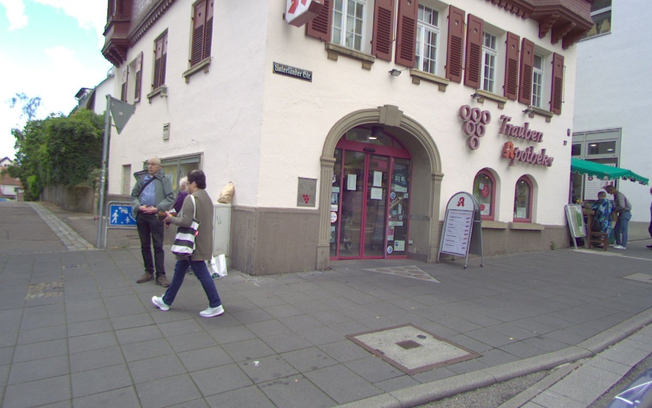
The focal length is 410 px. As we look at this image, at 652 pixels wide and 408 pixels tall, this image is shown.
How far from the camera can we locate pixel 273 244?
6.57 m

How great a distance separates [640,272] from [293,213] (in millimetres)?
6856

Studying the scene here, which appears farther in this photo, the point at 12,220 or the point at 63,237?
the point at 12,220

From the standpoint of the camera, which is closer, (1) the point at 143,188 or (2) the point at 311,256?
(1) the point at 143,188

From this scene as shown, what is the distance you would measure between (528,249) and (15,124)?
54.2 meters

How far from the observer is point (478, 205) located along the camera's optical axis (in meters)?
10.1

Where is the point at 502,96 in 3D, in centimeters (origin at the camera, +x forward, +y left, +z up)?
(1014, -425, 251)

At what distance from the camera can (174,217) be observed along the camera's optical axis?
14.5 ft

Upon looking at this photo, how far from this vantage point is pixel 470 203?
8265mm

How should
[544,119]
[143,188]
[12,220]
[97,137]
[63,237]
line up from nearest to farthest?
[143,188] < [63,237] < [544,119] < [12,220] < [97,137]

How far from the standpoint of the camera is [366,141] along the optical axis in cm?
1030

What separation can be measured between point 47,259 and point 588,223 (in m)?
13.1

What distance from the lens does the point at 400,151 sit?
8846 mm

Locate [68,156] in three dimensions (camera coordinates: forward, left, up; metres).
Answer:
(16.46, 10.76, 1.89)

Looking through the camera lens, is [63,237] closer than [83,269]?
No

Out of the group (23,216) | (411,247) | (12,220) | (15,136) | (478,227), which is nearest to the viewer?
(478,227)

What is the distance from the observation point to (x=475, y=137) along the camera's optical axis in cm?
932

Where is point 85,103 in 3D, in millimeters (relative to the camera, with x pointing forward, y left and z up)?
(31402, 19192, 7719)

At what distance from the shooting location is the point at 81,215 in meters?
14.9

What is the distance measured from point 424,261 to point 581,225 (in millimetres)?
5992

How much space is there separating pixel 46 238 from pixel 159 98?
436cm

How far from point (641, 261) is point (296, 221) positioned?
8122mm

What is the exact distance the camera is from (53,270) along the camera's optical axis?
6.21m
